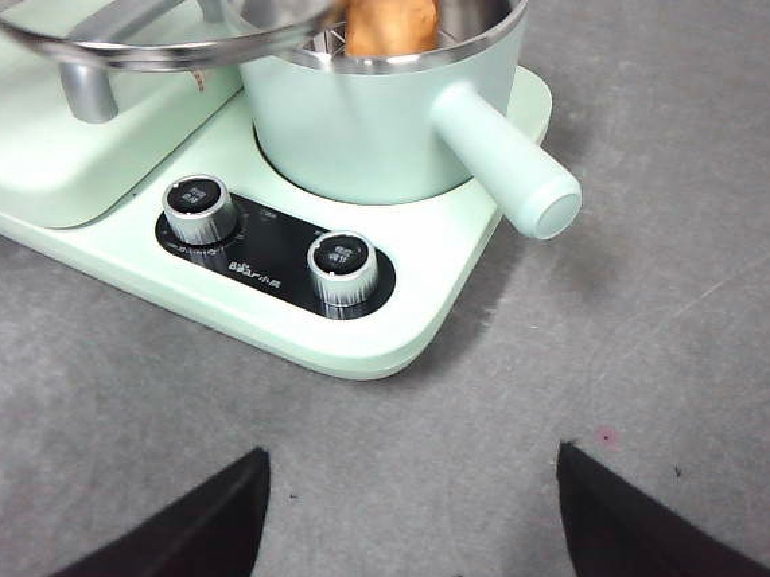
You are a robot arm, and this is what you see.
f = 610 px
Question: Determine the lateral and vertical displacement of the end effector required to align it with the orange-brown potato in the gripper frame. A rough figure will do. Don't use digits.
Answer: One centimetre left / ten centimetres up

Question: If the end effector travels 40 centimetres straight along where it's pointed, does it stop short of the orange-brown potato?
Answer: No

